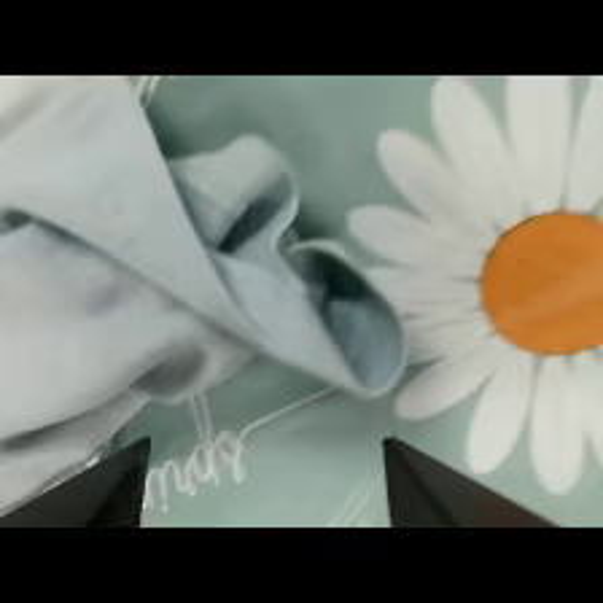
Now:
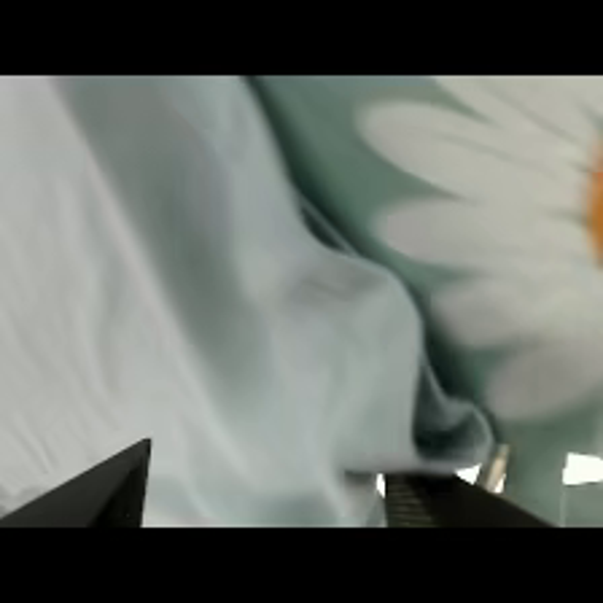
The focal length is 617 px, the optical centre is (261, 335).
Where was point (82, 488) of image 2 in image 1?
on the gripper
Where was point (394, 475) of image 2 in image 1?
moved
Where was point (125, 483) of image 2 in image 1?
on the gripper
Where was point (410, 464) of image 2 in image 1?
moved
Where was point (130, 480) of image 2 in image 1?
on the gripper
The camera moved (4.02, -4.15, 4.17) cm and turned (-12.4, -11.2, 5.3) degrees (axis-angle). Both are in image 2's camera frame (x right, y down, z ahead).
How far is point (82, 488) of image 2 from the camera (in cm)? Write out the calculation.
In image 1: it moves with the camera, so can't triangulate
Depth ~ 15.2 cm
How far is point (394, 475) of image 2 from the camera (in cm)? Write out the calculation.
In image 1: it moved, so can't triangulate
Depth ~ 17.9 cm
